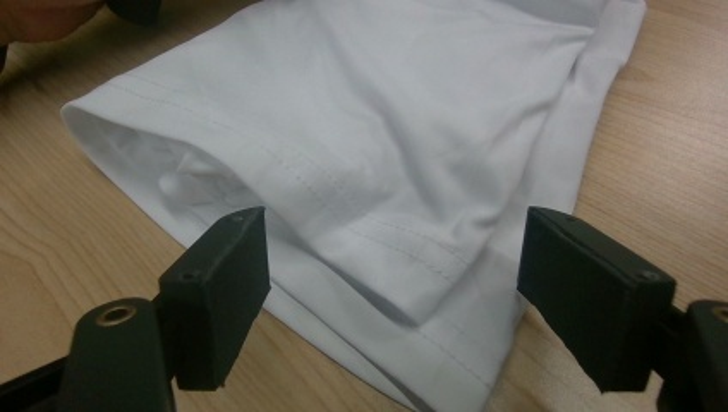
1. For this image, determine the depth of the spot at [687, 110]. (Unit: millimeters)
142 millimeters or so.
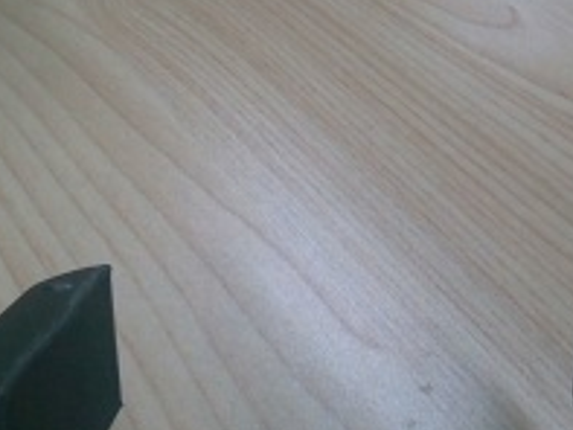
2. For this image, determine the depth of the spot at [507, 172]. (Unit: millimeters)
151 millimeters or so.
